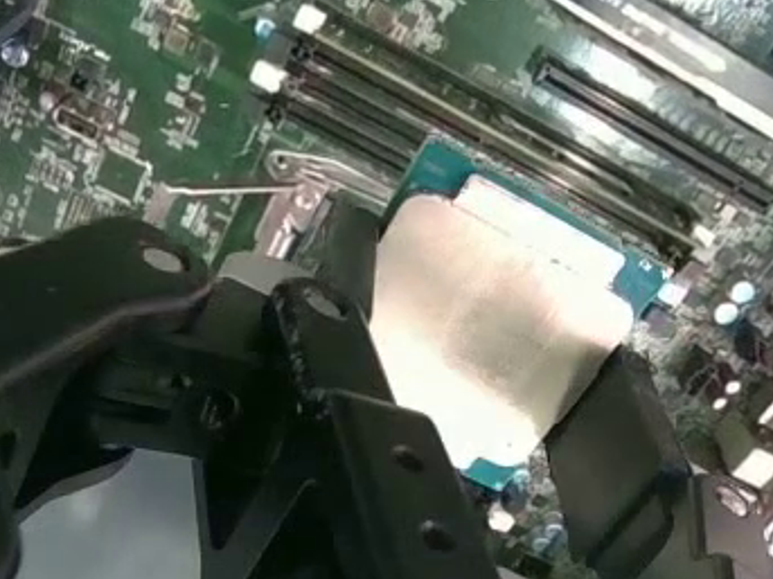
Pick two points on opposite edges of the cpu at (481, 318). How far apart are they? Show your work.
True span ≈ 4.2 cm
Edge pixels: (377, 254), (587, 385)
Apparent span = √((587 − 377)² + (385 − 254)²) = 248 px
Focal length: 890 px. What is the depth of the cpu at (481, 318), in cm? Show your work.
Distance from the camera = focal length × true span / apparent span = 890 × 4.2 / 248 = 15.1 cm
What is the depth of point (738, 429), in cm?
33.3
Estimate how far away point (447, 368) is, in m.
0.148
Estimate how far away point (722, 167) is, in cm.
28.7
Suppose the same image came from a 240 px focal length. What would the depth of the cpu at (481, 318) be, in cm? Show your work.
Distance from the camera = focal length × true span / apparent span = 240 × 4.2 / 248 = 4.1 cm
